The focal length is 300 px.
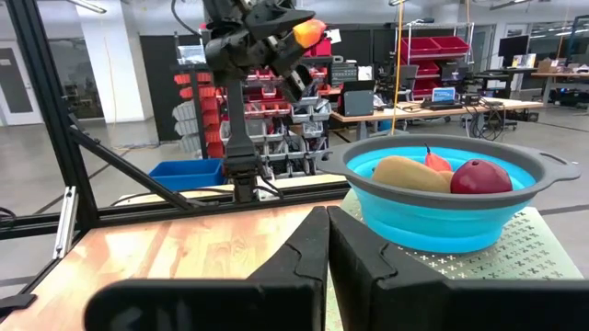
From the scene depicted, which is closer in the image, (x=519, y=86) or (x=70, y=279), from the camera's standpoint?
(x=70, y=279)

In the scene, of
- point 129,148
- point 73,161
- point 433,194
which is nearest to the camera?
point 433,194

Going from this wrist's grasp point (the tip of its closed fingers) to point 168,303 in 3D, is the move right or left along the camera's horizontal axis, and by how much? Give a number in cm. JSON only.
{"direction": "left", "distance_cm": 2.6}

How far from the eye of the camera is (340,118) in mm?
2316

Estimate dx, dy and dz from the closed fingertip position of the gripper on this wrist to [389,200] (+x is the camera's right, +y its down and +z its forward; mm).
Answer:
(70, 11, 146)

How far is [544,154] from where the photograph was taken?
30.2 cm

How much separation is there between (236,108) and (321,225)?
615 millimetres

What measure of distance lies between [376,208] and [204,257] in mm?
388

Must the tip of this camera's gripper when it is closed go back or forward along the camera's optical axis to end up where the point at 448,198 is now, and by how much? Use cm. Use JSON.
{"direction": "forward", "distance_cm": 11.5}

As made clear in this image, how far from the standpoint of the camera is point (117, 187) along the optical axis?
2.944m

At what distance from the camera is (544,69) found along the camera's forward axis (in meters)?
5.312

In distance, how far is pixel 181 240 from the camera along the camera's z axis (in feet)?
2.018

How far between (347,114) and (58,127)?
1.974 m

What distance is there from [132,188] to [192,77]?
4.235ft

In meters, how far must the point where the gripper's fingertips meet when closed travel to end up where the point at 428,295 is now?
0.071

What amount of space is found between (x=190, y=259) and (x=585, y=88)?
7259mm

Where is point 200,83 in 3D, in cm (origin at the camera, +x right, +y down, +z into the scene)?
(-81.7, -71.8, 252.9)

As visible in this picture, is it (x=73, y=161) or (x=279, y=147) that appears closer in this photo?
(x=73, y=161)

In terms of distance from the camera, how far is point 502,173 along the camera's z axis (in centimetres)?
24.3

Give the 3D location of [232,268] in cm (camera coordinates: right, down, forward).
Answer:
(-11.2, 17.8, 52.3)

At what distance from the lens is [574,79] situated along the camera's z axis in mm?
5293

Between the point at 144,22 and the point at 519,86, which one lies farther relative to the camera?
the point at 519,86

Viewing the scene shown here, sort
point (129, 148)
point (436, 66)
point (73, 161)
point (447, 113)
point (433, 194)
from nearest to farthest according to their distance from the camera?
point (433, 194) < point (73, 161) < point (447, 113) < point (129, 148) < point (436, 66)

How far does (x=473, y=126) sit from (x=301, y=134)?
5.308ft

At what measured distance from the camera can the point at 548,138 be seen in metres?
3.734

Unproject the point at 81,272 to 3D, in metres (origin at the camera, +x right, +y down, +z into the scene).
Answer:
(-0.385, 0.190, 0.527)

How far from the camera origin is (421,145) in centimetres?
39.9
